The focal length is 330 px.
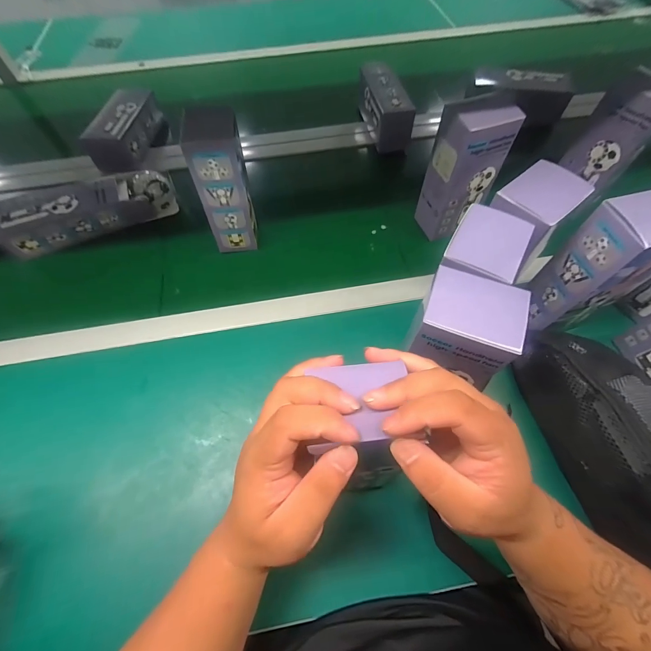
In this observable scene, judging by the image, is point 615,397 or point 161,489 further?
point 161,489

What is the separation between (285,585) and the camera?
32.4 centimetres

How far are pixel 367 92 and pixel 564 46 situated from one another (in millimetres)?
944

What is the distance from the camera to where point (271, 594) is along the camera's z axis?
1.045 feet

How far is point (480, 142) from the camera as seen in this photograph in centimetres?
41.8

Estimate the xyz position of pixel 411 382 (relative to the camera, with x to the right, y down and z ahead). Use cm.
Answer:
(5.8, 3.9, 22.3)

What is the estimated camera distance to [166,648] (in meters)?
0.236

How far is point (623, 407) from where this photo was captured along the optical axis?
0.336 metres

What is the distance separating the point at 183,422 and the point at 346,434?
0.310m

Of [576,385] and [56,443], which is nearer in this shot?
[576,385]

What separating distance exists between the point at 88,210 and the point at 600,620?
2.573 ft

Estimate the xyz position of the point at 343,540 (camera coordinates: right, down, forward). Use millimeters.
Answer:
(19, 230, 349)

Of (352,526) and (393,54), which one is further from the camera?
(393,54)

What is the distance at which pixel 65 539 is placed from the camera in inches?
14.72

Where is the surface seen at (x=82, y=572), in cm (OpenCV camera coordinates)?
(-26.7, 27.2, 35.8)

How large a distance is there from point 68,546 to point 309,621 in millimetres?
284

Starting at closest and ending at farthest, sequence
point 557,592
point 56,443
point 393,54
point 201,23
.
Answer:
point 557,592, point 56,443, point 393,54, point 201,23

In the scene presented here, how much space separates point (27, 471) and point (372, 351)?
0.470 metres

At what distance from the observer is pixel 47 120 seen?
0.932 m

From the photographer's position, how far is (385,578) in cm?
33.9

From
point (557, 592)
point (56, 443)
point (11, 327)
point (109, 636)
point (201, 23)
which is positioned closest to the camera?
point (557, 592)

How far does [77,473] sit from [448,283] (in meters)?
0.478

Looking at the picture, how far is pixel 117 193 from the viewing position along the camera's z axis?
0.550 meters
